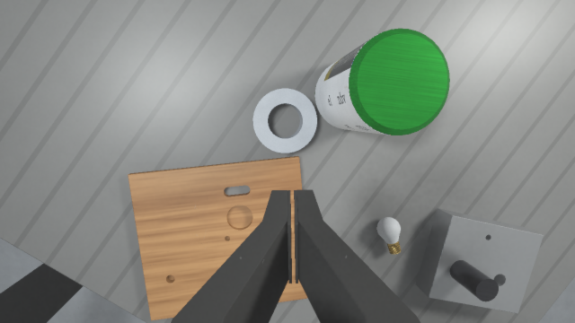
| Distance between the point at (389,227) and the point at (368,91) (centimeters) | 16.9 |
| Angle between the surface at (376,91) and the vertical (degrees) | 90 |
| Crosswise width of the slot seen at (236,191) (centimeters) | 1.0 |
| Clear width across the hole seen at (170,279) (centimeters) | 0.8 |
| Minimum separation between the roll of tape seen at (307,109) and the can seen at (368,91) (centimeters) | 0.5 |
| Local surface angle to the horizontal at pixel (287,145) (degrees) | 0 |
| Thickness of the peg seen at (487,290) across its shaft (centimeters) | 2.1 |
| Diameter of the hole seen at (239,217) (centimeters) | 2.5 |
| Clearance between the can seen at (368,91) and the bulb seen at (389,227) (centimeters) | 9.4 |
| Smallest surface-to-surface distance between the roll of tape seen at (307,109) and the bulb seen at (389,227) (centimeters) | 10.9 |
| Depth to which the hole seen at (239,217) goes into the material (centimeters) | 0.6 |
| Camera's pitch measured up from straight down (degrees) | 9 |
